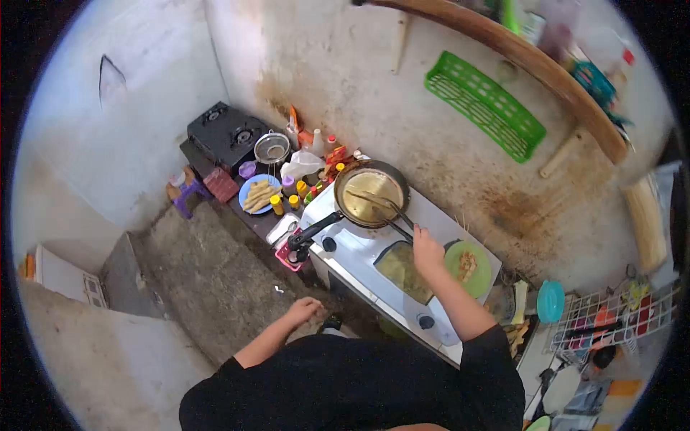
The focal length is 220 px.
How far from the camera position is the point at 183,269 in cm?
129.9

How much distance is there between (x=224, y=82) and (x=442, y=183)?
5.409 feet

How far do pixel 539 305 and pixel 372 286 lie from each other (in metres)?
0.636

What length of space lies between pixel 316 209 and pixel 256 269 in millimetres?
889

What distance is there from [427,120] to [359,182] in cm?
32.2

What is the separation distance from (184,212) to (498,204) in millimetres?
2083

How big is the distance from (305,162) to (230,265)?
0.929m

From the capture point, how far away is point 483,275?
0.643m

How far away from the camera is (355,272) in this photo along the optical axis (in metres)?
0.718

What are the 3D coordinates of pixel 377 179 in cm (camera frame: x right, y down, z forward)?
(9.8, -15.0, 78.5)

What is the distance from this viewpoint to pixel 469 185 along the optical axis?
656 millimetres

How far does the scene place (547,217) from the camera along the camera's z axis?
49.9 cm

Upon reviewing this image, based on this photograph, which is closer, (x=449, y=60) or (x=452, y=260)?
(x=449, y=60)

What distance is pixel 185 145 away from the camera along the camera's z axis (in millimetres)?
1302

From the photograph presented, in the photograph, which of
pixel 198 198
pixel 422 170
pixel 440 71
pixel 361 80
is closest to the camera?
pixel 440 71

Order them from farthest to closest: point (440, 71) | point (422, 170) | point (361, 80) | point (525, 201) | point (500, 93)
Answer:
point (422, 170)
point (361, 80)
point (525, 201)
point (440, 71)
point (500, 93)

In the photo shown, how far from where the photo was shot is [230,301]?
1242mm

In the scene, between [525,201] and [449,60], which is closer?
[449,60]

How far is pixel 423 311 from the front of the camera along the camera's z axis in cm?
64.3

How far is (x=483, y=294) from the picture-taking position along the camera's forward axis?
0.628 meters

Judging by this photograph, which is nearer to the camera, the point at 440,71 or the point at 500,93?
the point at 500,93

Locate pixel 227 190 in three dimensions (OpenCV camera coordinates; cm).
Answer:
(-66.2, -16.8, 106.1)

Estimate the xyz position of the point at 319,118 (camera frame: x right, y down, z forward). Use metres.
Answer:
(-0.141, -0.477, 0.941)
